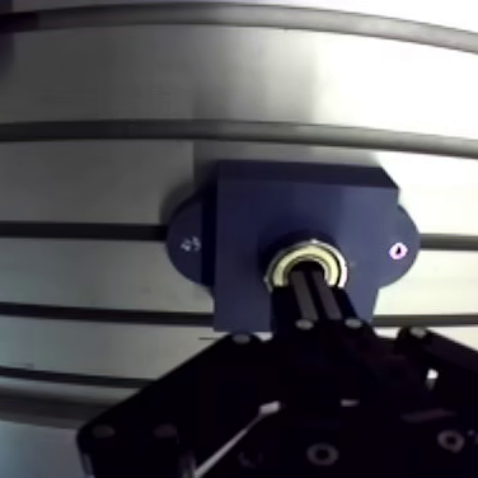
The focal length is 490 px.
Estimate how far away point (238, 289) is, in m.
0.211
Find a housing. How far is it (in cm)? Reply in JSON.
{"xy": [300, 210], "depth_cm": 19.6}
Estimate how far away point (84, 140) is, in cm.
20.6
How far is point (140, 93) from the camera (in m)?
0.196
